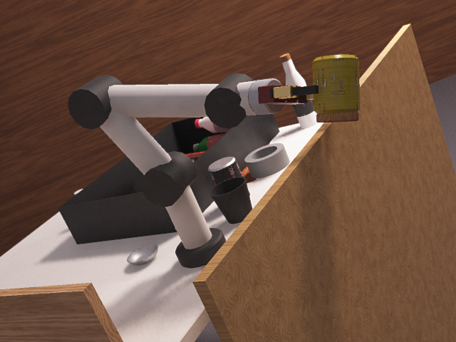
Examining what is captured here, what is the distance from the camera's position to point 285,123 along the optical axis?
13.881ft

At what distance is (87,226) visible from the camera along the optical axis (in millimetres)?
1659

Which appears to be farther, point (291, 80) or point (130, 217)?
point (291, 80)

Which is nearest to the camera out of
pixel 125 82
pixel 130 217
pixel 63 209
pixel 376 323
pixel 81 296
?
pixel 81 296

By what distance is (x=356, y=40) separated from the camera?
13.365ft

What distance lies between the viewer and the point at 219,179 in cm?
148.5

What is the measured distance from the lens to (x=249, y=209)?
1.410 meters

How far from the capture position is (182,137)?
2.140m

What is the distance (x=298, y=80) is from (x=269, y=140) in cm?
20.6

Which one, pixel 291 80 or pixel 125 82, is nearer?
pixel 291 80

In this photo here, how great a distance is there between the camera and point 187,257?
4.171 feet

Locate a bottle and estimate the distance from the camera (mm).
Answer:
(295, 79), 1826 mm

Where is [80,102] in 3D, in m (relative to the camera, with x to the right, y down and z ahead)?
(-0.292, -0.136, 1.203)

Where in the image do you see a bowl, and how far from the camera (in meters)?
(143, 254), 1.443 meters

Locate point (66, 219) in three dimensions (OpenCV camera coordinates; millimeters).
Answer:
(-449, 136, 1688)

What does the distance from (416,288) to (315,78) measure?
60.4 cm

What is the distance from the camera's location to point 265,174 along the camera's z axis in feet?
5.302

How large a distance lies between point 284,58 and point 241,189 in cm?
59.1

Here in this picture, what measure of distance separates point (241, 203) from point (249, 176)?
0.958ft
